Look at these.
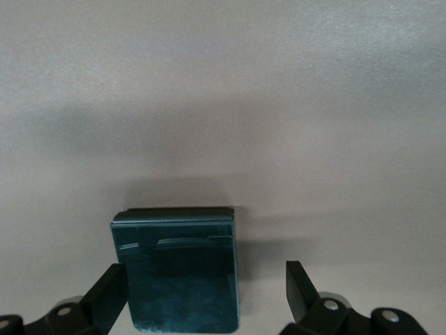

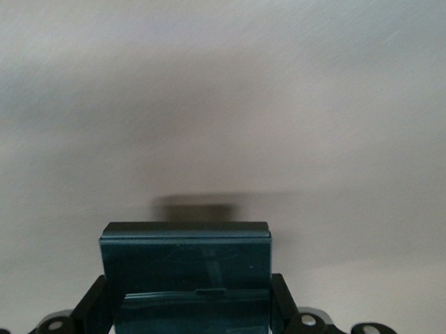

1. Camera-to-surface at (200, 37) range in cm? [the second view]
13.8 centimeters.
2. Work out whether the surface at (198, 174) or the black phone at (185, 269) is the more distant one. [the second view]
The surface at (198, 174).
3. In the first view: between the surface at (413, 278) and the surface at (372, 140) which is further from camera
The surface at (413, 278).
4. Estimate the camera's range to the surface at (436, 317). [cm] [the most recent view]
19.9 centimeters.
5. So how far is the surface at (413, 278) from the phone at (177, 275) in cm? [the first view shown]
14.4 centimeters.
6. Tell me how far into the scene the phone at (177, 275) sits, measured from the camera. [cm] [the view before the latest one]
15.0 centimeters.
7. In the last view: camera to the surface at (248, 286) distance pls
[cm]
12.5 centimeters.
